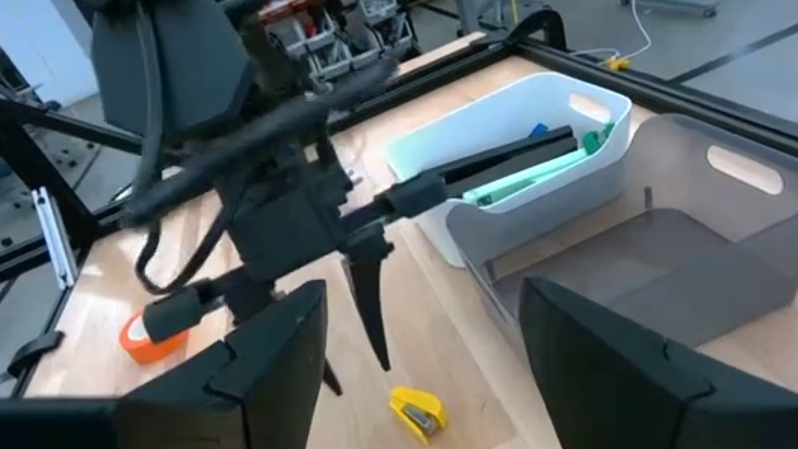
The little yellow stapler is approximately 2.6 centimeters in width.
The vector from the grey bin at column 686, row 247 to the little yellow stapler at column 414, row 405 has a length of 23.1 centimeters.
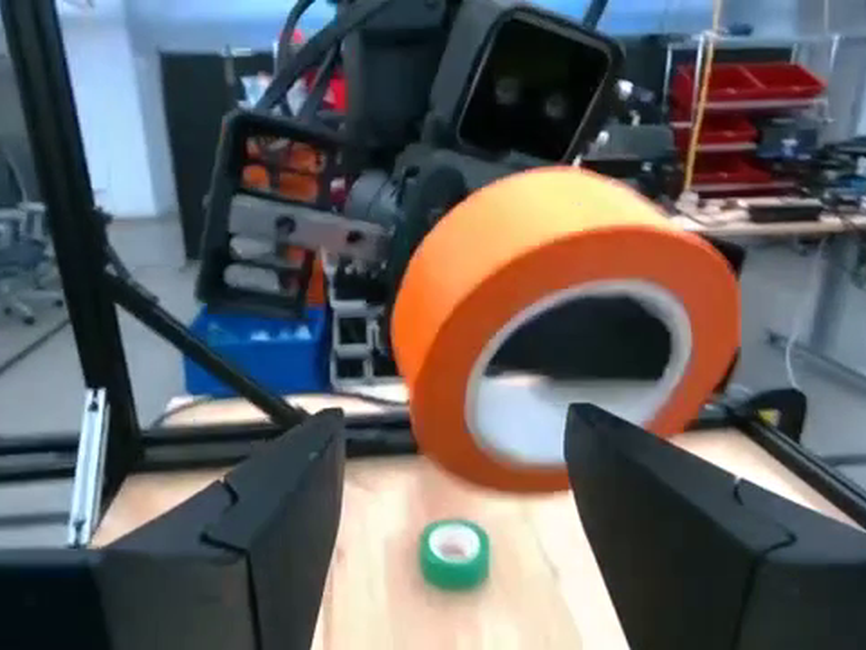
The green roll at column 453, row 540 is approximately 5.9 centimeters in width.
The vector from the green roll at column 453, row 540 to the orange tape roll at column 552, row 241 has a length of 45.9 centimeters.
